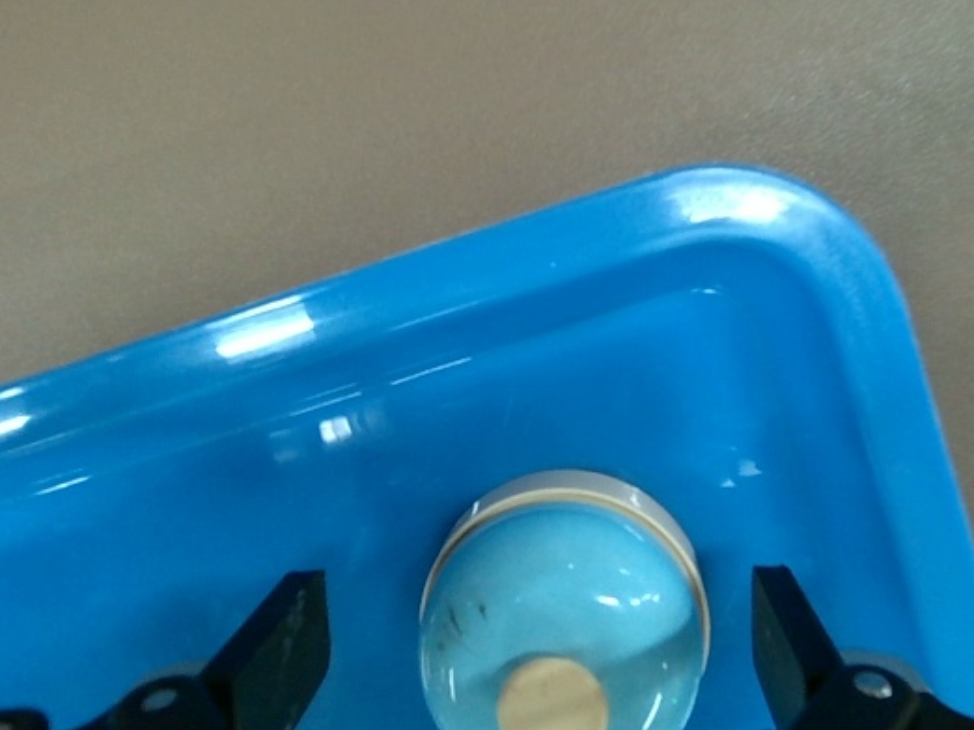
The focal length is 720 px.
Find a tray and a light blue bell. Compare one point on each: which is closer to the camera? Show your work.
Tray: pixel (545, 333), depth ≈ 16.3 cm
Light blue bell: pixel (566, 615), depth ≈ 13.3 cm
Depths: 13.3 < 16.3
Closer: light blue bell
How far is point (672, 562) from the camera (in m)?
0.147
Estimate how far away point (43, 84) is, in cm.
16.9
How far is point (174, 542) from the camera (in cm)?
17.2
